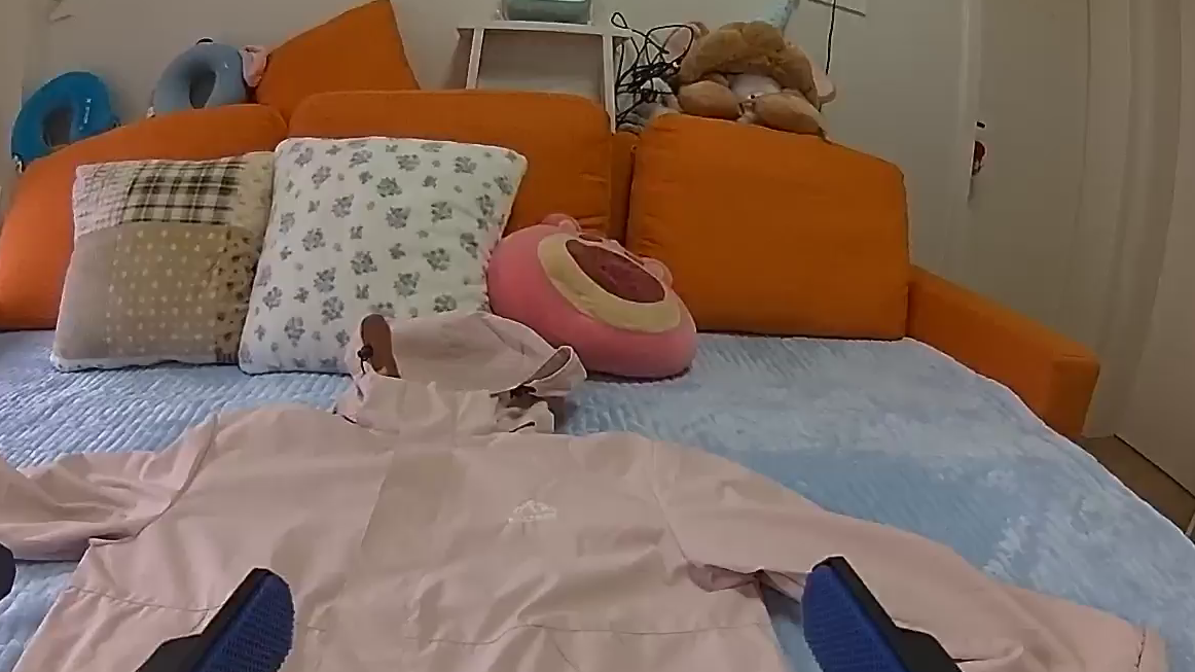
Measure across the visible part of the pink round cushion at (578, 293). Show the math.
Actual size ≈ 33.8 cm
Endpoints: (494, 252), (694, 351)
Size in pixels = √((694 - 494)² + (351 - 252)²) = 223 px
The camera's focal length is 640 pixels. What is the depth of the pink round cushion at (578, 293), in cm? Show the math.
Distance = focal length × actual size / size in pixels = 640 × 33.8 / 223 = 97.0 cm
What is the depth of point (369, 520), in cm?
51.9
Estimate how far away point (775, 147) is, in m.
1.12
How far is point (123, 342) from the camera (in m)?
0.84
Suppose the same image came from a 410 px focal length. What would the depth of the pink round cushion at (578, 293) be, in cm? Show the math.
Distance = focal length × actual size / size in pixels = 410 × 33.8 / 223 = 62.1 cm
